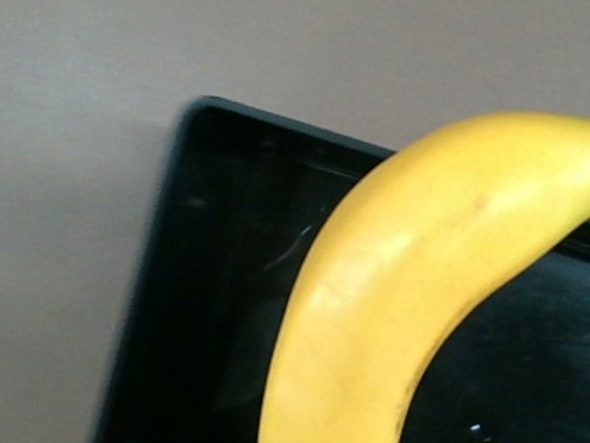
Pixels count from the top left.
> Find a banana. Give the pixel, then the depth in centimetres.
(397,292), 12.9 centimeters
